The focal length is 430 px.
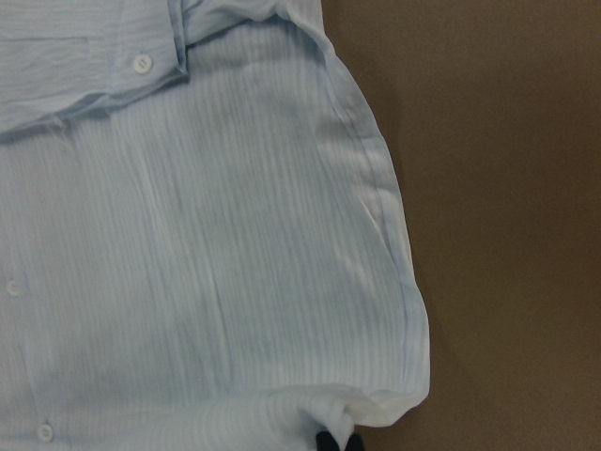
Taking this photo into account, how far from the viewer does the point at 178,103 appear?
0.915 ft

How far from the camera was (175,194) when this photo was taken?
285 mm

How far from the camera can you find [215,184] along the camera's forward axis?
0.277m

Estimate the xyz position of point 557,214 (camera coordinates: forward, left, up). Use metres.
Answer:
(0.234, -0.138, 0.005)

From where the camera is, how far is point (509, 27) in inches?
9.20

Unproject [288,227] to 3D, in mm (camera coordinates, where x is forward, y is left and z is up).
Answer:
(268, 8, -2)

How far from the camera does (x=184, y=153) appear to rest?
28.1 cm

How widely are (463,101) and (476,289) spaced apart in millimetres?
106

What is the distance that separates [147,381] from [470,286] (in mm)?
221

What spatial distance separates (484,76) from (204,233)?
0.190 m

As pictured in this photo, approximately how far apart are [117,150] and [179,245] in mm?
77

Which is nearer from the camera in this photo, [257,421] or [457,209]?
[257,421]

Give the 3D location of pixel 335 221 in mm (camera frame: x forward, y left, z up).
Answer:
(260, -20, 2)

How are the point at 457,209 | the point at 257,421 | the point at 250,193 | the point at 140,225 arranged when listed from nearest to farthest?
the point at 257,421 < the point at 457,209 < the point at 250,193 < the point at 140,225

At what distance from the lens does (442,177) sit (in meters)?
0.247

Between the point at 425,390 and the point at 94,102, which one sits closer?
the point at 425,390

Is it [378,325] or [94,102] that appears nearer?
[378,325]

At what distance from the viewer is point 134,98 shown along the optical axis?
285mm

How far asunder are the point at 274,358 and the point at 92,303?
5.38 inches

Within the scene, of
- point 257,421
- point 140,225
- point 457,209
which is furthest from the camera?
point 140,225

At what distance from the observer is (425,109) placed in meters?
0.246

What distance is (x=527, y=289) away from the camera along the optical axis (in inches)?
9.46

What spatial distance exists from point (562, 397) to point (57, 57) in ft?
1.243
